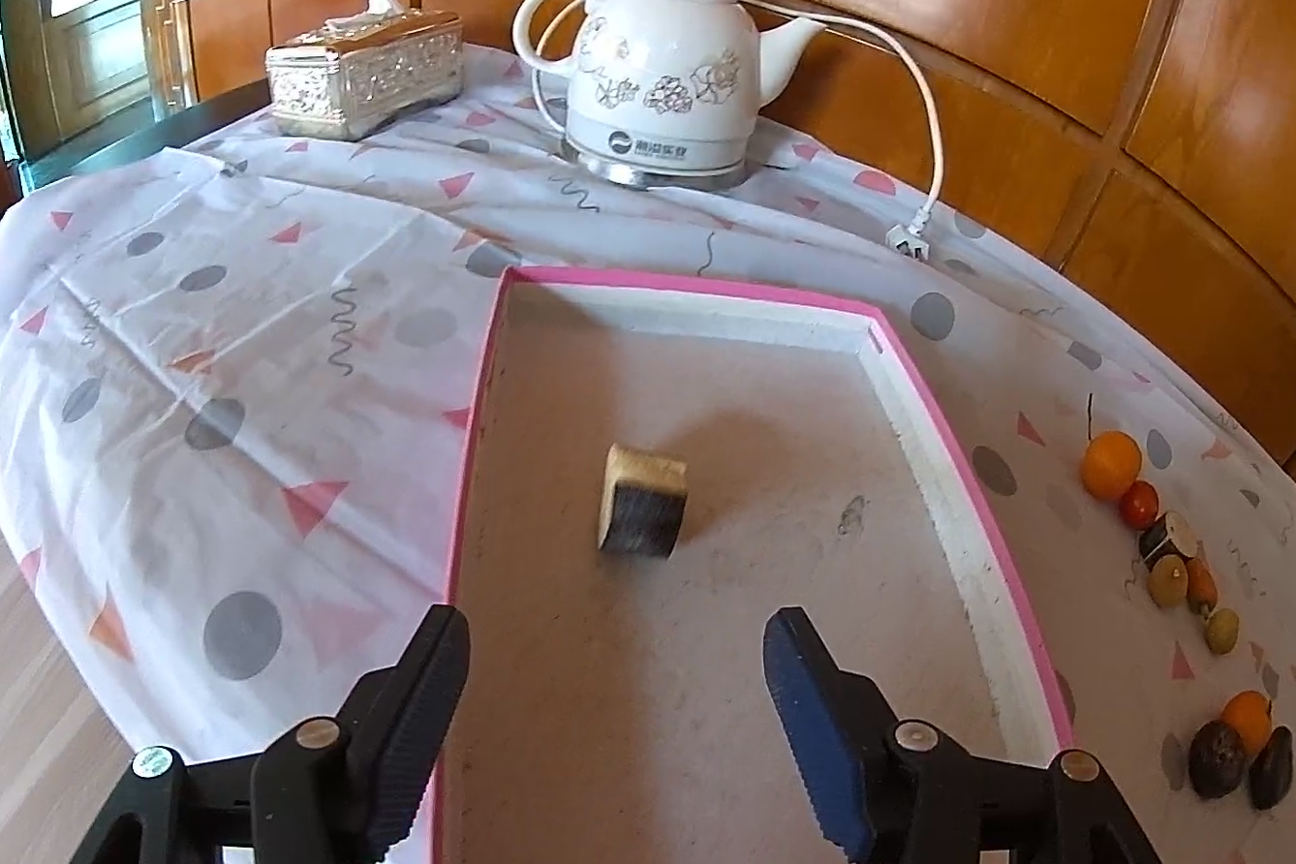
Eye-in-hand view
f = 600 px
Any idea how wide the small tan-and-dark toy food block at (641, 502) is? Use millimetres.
26 mm
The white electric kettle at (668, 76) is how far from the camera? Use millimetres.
346 mm
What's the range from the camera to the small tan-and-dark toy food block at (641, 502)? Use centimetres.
18 cm
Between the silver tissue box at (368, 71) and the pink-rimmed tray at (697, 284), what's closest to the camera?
the pink-rimmed tray
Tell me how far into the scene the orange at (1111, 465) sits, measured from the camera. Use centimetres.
25 cm
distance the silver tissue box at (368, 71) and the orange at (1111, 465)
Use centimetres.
62 cm
